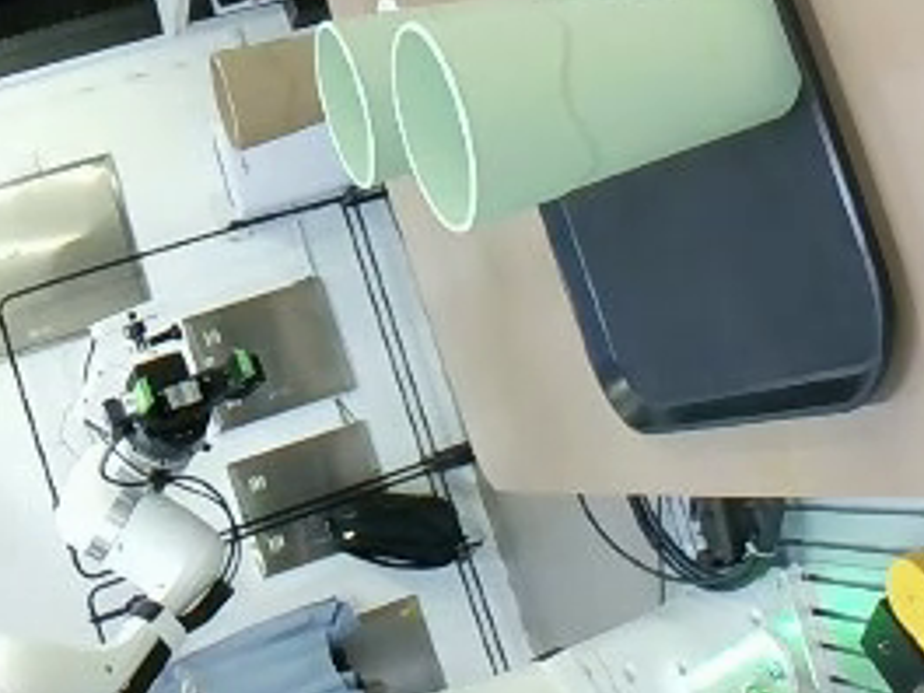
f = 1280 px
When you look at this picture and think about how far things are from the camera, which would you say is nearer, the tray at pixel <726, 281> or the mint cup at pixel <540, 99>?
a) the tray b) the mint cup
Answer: b) the mint cup
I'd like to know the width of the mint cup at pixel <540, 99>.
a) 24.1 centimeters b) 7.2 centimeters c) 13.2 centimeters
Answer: b) 7.2 centimeters
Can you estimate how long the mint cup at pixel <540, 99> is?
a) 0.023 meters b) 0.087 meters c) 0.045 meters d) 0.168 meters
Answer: d) 0.168 meters
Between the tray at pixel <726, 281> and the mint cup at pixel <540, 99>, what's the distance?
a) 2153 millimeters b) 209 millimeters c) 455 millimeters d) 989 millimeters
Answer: b) 209 millimeters
